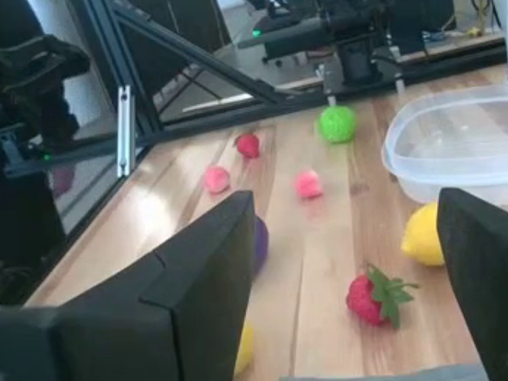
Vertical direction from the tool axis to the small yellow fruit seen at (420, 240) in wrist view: down
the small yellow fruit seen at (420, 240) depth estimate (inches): 13.6
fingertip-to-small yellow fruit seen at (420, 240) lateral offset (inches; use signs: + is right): 2.9
